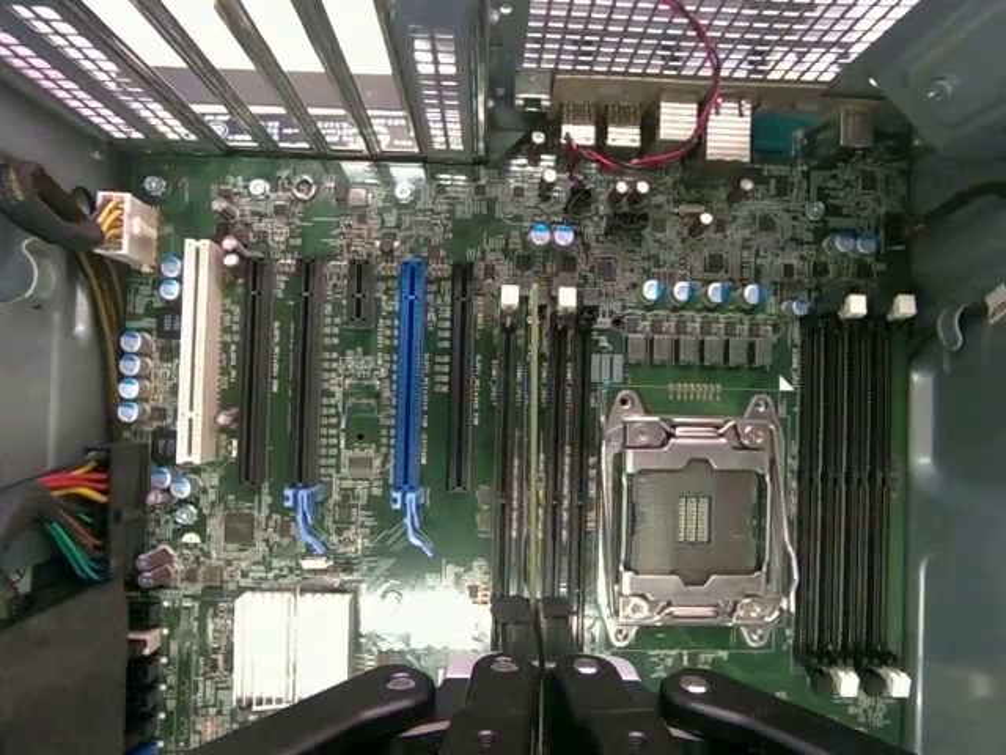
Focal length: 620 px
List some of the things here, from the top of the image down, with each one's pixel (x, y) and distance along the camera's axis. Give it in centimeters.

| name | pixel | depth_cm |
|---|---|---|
| red cable | [572, 150] | 24.6 |
| white power connector | [135, 246] | 23.4 |
| green motherboard | [420, 371] | 24.9 |
| red cable | [58, 480] | 20.5 |
| multicolored wire bundle | [77, 526] | 21.2 |

